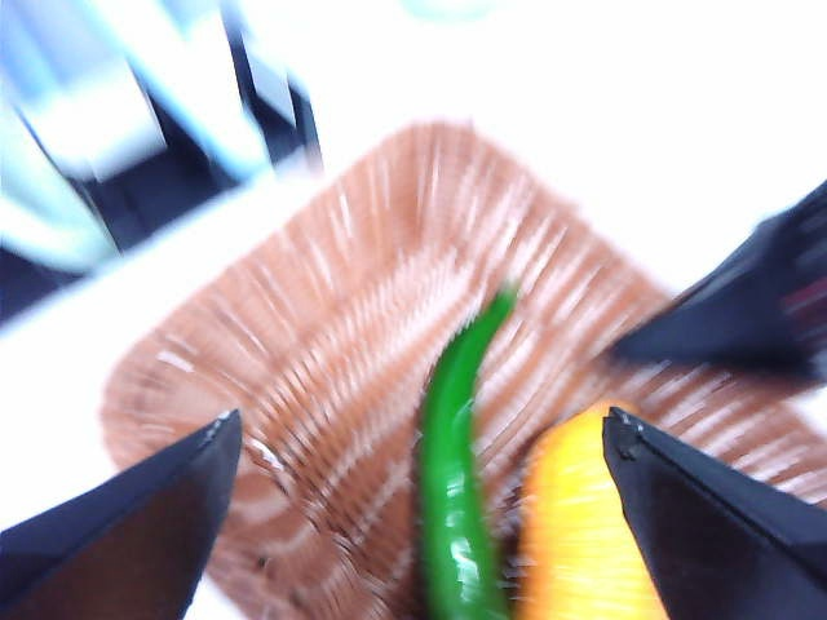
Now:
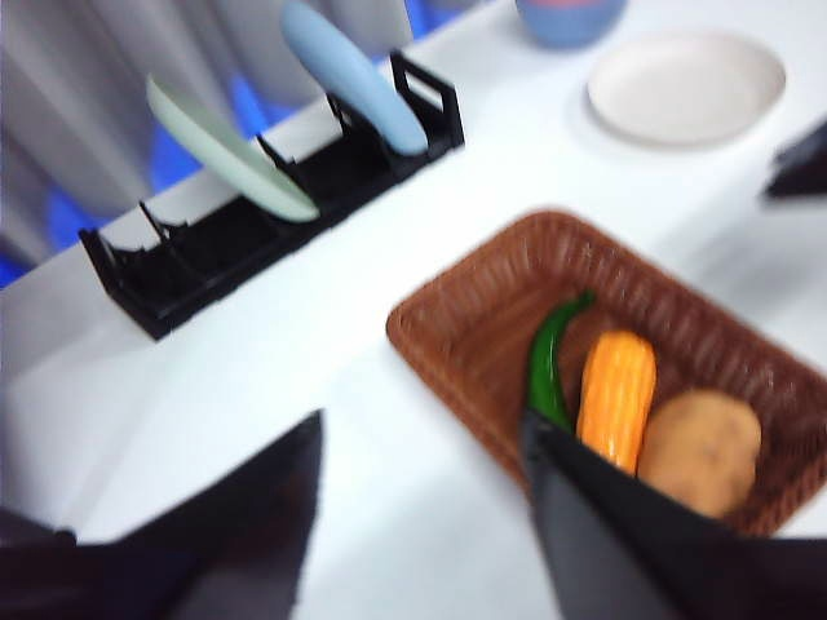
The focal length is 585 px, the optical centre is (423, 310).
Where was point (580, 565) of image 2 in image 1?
on the gripper
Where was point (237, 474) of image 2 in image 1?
on the gripper
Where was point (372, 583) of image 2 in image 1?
out of view
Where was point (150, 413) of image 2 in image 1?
out of view
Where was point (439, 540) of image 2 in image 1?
out of view
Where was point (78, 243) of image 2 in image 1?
out of view
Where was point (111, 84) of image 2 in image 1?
out of view
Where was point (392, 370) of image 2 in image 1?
hidden
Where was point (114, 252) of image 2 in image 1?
out of view
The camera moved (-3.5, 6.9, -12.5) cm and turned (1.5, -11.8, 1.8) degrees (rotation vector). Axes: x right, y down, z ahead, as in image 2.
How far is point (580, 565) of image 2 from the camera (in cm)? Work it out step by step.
In image 1: it moves with the camera, so can't triangulate
Depth ≈ 9.5 cm
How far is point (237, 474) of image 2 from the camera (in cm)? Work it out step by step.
In image 1: it moves with the camera, so can't triangulate
Depth ≈ 9.8 cm
